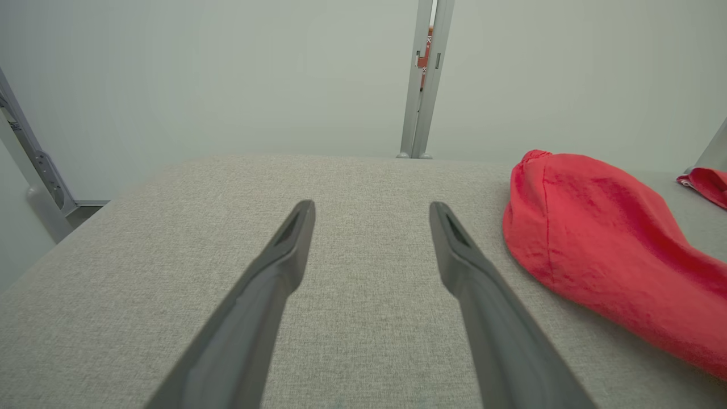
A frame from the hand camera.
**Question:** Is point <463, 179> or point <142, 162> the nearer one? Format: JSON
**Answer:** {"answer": "point <463, 179>"}

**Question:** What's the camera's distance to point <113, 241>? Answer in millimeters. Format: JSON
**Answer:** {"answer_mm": 266}

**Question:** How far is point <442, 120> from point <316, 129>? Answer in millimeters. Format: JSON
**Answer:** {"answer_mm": 335}

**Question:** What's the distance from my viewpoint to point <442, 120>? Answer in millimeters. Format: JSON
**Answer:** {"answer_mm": 737}

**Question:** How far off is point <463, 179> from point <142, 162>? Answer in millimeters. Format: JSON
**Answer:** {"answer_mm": 816}

